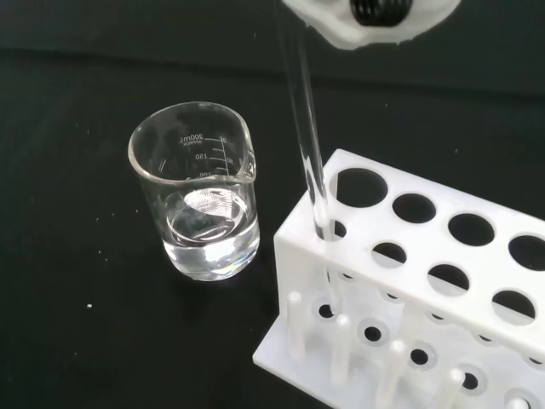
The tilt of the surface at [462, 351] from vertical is 85°.
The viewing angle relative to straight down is 40°.
